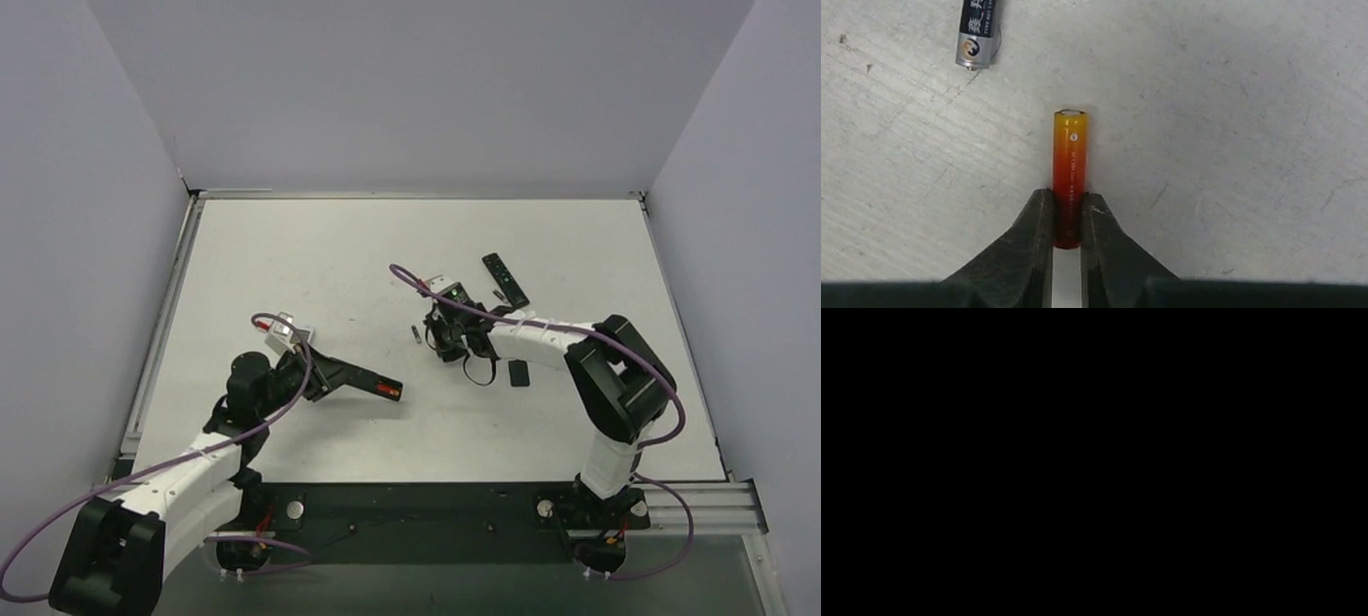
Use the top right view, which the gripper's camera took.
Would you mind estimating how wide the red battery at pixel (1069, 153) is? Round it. Approx. 1 cm
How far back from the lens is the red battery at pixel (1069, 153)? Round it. Approx. 14 cm
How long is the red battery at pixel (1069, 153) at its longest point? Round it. Approx. 4 cm
